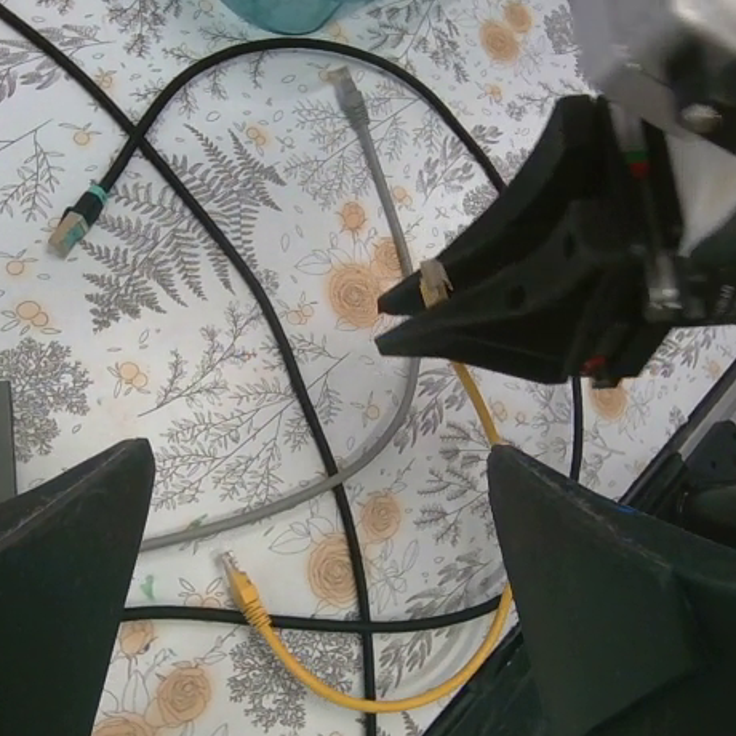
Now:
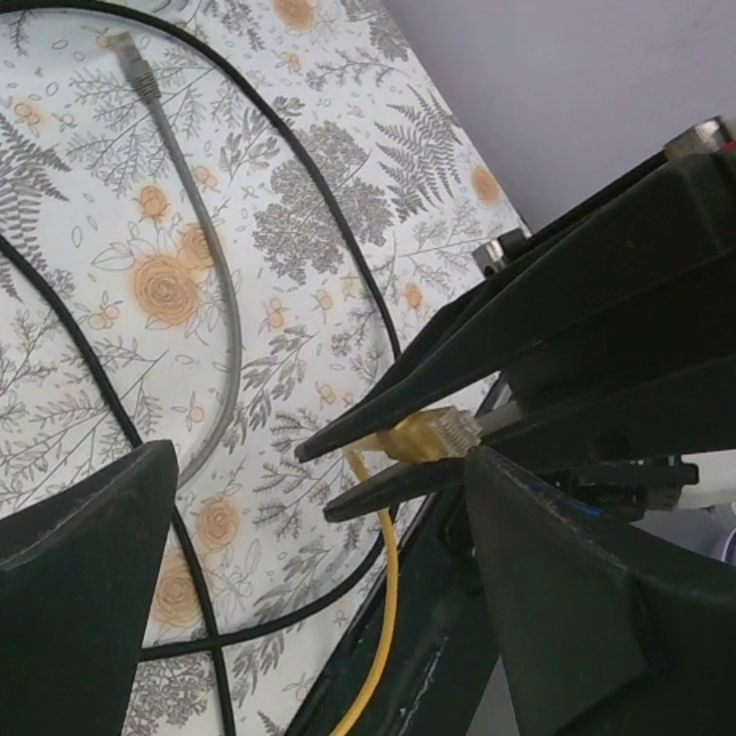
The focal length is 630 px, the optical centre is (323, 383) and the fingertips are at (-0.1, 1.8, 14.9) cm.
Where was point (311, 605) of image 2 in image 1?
[461, 613]
